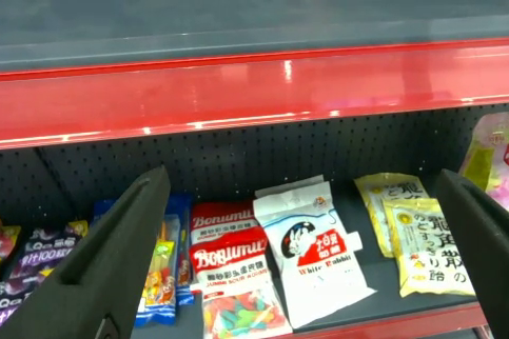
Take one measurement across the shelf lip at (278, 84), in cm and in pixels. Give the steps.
Actual size ≈ 3.8 cm
Endpoints: (276, 53), (281, 122)
Size in pixels = √((281 - 276)² + (122 - 53)²) = 69 px
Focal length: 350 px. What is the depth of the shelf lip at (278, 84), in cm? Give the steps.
Depth = focal length · actual size / size in pixels = 350 · 3.8 / 69 = 19.3 cm
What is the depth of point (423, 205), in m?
0.64
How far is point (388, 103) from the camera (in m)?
0.21
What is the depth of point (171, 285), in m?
0.52
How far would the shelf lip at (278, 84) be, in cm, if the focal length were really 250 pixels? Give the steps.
Depth = focal length · actual size / size in pixels = 250 · 3.8 / 69 = 13.8 cm
